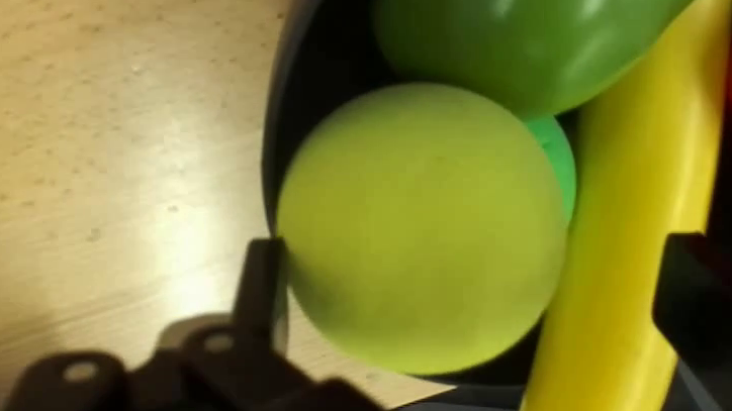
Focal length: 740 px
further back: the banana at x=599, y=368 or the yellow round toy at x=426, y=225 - the banana
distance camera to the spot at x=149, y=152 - 0.22 m
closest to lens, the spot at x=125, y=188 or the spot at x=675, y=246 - the spot at x=675, y=246
